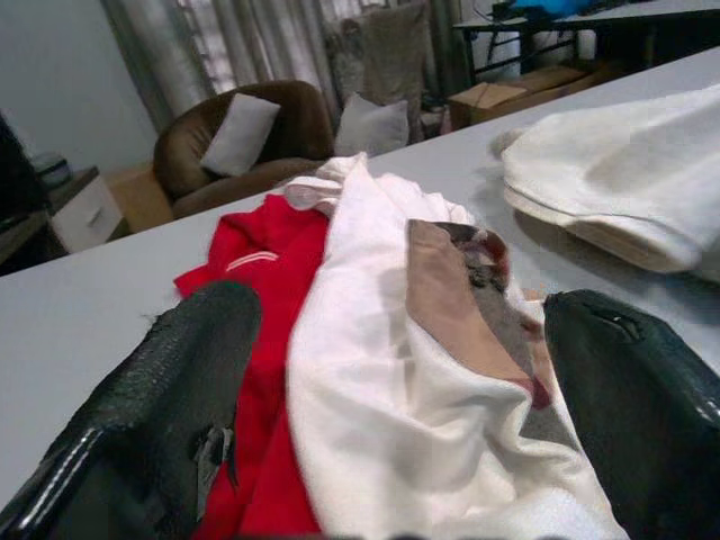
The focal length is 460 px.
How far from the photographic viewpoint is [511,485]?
6.44 inches

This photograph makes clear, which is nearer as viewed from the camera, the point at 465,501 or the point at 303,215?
the point at 465,501

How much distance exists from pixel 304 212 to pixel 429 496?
274 mm

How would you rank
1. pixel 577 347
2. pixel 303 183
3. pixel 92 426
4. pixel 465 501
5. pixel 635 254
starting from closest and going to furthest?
pixel 92 426
pixel 577 347
pixel 465 501
pixel 635 254
pixel 303 183

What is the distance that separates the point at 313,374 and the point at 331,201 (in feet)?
0.670

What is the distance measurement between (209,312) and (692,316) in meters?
0.287

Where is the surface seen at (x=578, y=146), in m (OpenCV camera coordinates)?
(0.183, -0.105, 0.377)

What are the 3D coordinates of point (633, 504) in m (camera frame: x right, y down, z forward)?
(0.043, 0.036, 0.071)

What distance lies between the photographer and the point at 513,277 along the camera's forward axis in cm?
34.0

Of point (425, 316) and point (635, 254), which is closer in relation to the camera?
point (425, 316)

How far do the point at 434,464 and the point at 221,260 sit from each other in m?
0.325

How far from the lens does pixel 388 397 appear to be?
18.4 cm

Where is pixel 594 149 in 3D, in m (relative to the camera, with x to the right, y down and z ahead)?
(0.189, -0.099, 0.364)

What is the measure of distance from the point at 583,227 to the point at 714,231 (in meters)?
0.076

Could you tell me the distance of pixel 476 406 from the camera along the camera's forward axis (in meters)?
0.173

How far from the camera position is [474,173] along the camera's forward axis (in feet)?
1.643

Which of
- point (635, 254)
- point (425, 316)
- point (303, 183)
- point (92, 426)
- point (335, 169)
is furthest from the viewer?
point (335, 169)

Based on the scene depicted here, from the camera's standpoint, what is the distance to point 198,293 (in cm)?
8.9

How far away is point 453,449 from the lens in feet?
0.534

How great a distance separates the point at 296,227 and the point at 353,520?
27.0 cm

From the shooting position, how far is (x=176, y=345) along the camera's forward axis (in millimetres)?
70

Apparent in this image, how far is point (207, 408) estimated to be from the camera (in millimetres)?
75

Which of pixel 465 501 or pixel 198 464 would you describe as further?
pixel 465 501
